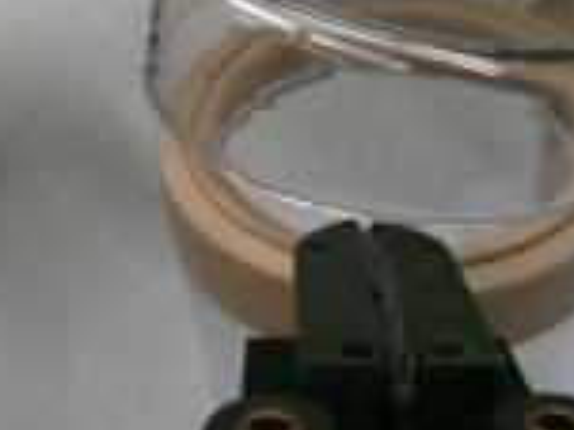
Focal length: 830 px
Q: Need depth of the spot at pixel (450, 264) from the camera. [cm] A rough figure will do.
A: 9
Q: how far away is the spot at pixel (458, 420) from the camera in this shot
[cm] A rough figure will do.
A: 7
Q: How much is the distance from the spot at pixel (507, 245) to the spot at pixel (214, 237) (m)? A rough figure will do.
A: 0.04
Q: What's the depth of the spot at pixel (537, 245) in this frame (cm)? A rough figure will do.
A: 12
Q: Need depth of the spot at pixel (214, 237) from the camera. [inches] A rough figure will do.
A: 5
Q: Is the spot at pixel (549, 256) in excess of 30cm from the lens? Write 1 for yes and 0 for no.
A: 0
